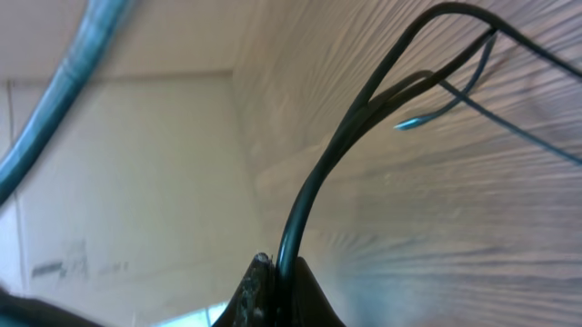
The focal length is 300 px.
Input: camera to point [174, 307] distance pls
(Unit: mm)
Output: 893 mm, roughly.
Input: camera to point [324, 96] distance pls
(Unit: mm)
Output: 477 mm, roughly.
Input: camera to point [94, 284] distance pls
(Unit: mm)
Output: 846 mm, roughly.
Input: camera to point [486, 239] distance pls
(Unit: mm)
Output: 259 mm, roughly.
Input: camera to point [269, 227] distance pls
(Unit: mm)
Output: 936 mm, roughly.
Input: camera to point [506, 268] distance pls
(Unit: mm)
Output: 248 mm, roughly.
